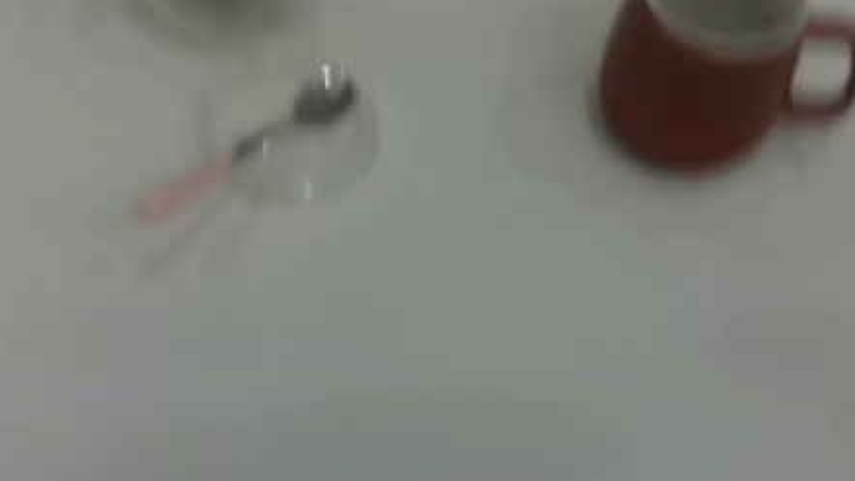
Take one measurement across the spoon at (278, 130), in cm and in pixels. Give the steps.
Actual size ≈ 12.8 cm
Edge pixels: (155, 221), (351, 77)
Apparent size = √((351 − 155)² + (221 − 77)²) = 243 px
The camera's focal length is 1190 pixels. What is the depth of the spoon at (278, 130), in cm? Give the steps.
Depth = focal length × actual size ÷ apparent size = 1190 × 12.8 ÷ 243 = 62.7 cm
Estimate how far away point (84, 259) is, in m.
0.550
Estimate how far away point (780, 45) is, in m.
0.536
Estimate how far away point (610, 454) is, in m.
0.532
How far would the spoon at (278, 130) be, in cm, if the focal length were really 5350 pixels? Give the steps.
Depth = focal length × actual size ÷ apparent size = 5350 × 12.8 ÷ 243 = 281.8 cm
